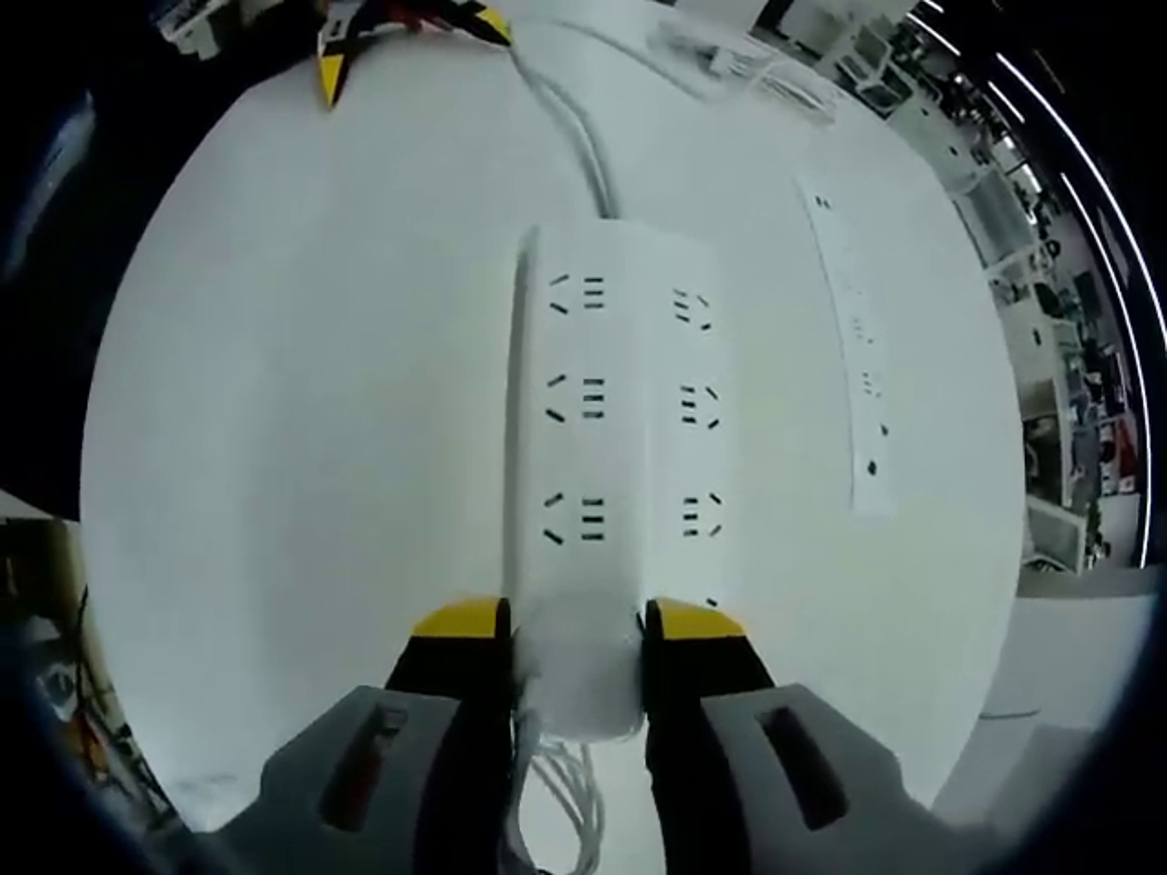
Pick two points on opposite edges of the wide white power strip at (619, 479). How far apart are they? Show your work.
Actual size ≈ 9.2 cm
Endpoints: (509, 479), (728, 479)
Apparent size = 728 − 509 = 219 px
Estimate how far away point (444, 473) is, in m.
0.16
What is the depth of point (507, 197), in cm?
18.5
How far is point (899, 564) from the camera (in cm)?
20.8
